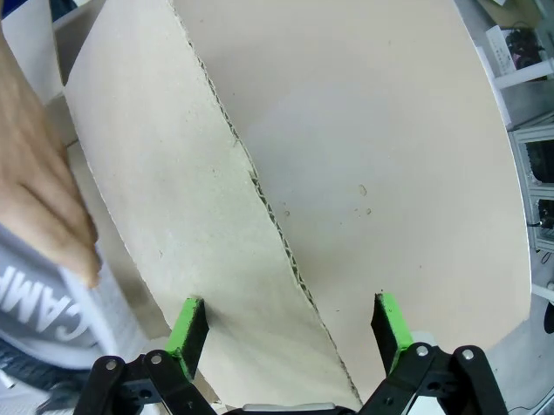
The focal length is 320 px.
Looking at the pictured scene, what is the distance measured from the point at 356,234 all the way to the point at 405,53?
0.20m

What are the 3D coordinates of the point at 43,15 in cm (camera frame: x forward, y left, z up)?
(17.3, 19.2, 16.0)

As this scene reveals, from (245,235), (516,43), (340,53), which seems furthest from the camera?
(516,43)

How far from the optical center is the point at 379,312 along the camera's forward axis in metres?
0.12

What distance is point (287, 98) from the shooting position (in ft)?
0.93

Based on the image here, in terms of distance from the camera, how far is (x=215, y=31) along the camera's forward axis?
0.27 metres

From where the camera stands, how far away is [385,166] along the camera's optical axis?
0.30 metres

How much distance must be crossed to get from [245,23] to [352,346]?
35.2 cm

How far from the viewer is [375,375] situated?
320 millimetres

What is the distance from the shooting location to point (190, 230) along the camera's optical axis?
134mm

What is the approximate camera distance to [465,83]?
304mm

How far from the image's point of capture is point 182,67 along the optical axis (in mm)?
102

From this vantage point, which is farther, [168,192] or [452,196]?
[452,196]

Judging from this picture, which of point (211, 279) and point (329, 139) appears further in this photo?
point (329, 139)

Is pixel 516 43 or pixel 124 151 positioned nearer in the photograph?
pixel 124 151

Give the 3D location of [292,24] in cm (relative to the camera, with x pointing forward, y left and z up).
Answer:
(27.9, -1.6, 18.2)

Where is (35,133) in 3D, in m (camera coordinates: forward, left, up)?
(0.147, 0.145, 0.045)

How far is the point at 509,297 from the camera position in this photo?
0.34 metres

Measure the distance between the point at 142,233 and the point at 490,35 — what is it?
1718 mm

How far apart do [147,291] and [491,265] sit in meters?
0.40

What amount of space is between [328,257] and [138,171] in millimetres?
206

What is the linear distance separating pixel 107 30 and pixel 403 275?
32.8 centimetres

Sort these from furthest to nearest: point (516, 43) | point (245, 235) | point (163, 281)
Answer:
1. point (516, 43)
2. point (163, 281)
3. point (245, 235)
